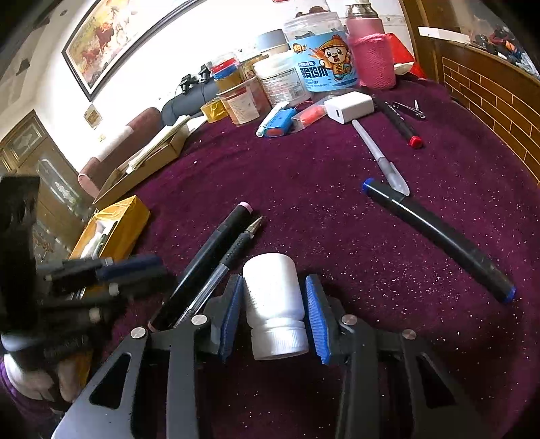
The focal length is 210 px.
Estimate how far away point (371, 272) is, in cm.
12.2
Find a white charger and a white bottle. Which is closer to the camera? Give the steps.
White charger: at (351, 105), depth ≈ 22.3 cm
White bottle: at (274, 305), depth ≈ 10.0 cm
Comparison: 10.0 < 22.3
Answer: white bottle
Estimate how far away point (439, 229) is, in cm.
10.3
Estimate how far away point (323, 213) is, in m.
0.17
